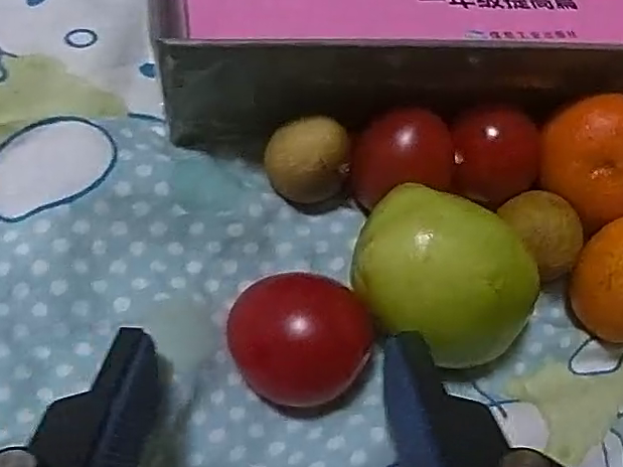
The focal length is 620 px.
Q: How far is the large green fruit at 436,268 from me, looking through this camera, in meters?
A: Approx. 0.127 m.
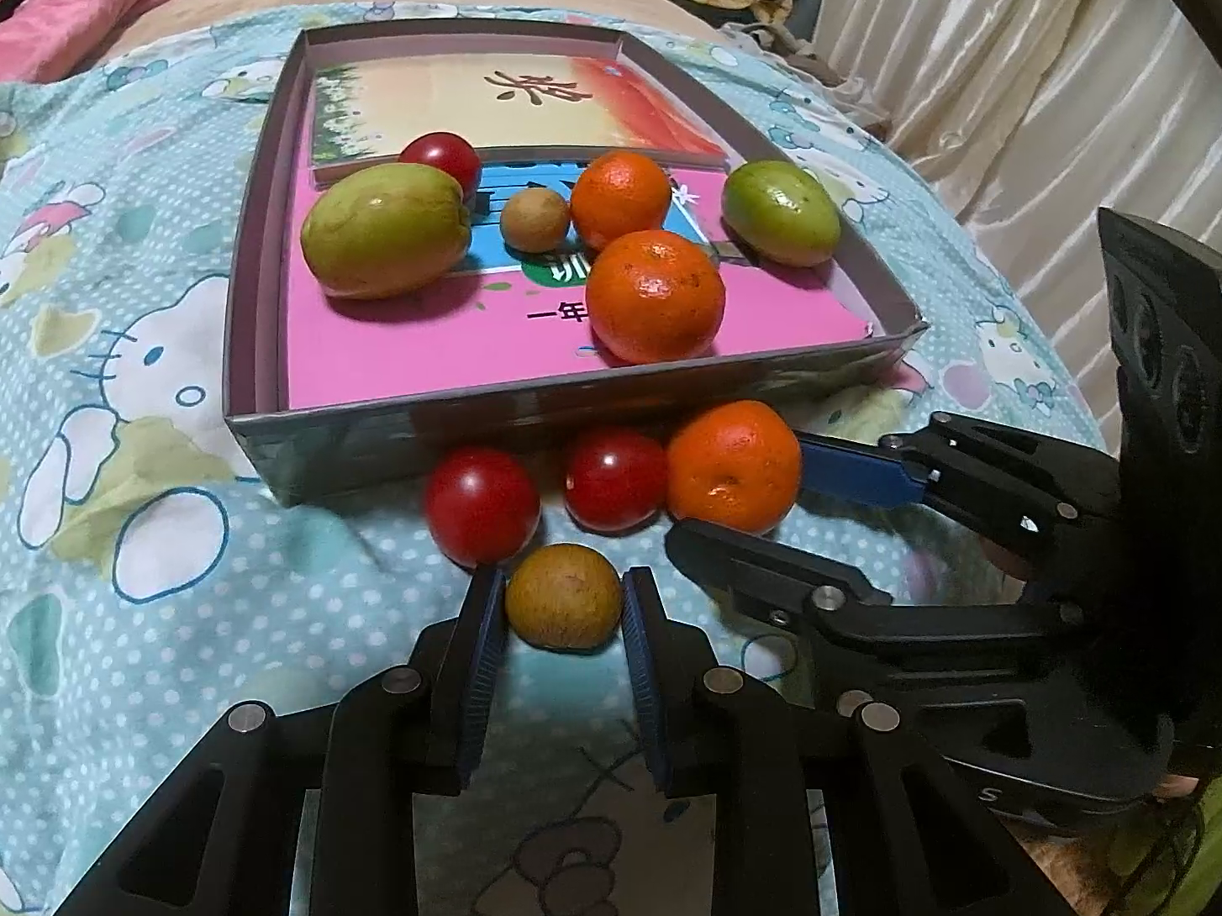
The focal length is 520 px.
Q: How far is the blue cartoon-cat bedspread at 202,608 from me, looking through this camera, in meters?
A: Approx. 0.091 m.
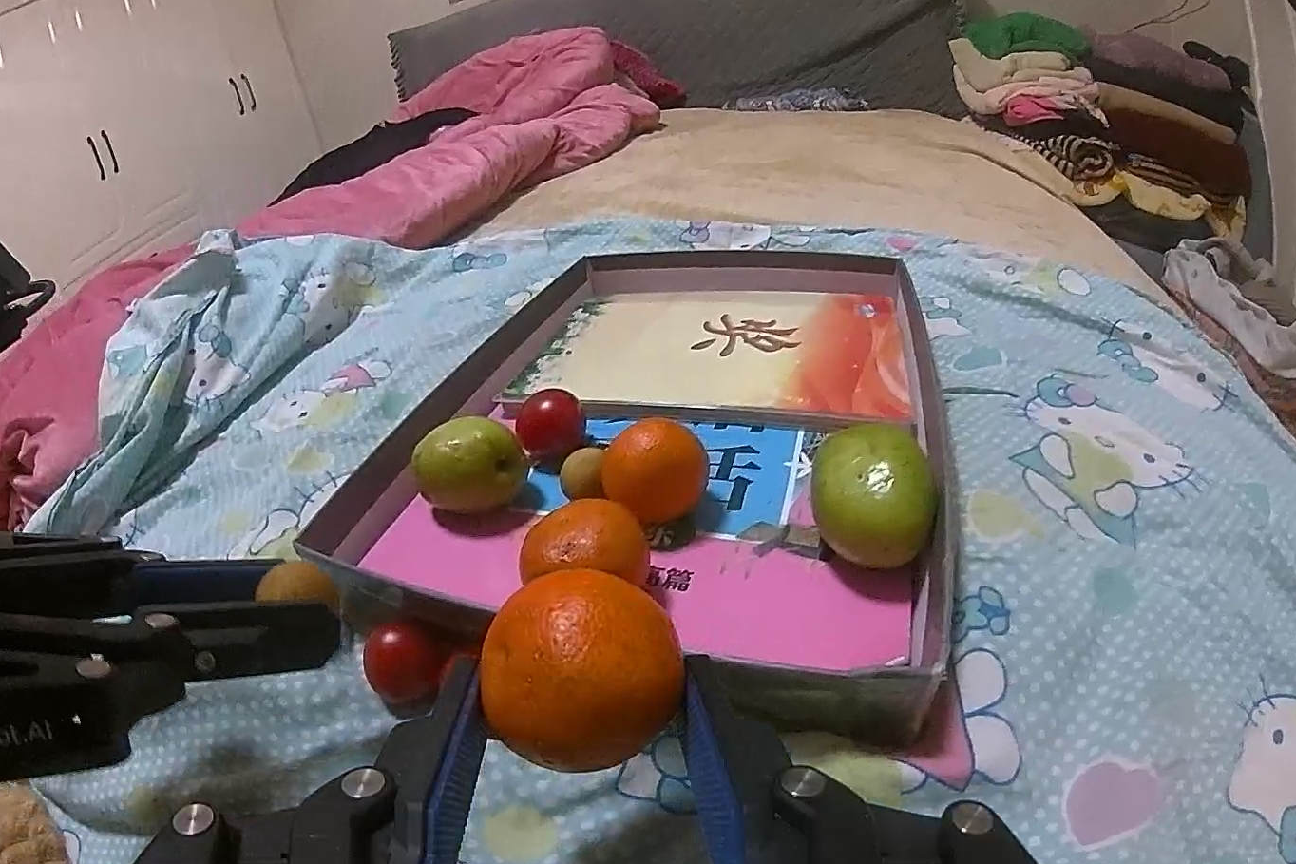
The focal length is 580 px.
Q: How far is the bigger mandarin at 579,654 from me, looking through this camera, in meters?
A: Approx. 0.098 m.
